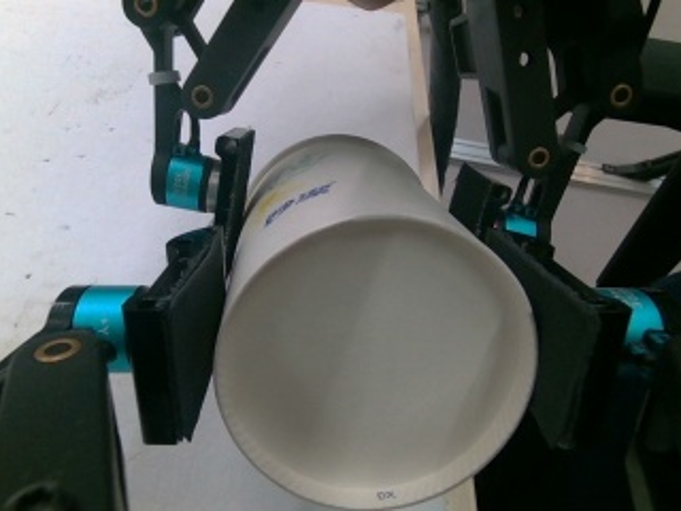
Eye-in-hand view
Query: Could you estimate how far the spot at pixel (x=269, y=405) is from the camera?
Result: Approx. 7.7 cm
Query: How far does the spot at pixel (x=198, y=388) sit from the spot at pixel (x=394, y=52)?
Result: Approx. 35.0 cm
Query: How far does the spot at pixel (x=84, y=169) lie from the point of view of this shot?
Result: Approx. 26.1 cm
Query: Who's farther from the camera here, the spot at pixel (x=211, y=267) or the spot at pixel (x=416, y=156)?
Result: The spot at pixel (x=416, y=156)
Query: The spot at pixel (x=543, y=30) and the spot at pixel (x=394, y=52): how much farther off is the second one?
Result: Approx. 26.5 cm
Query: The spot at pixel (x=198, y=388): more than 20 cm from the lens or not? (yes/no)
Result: No
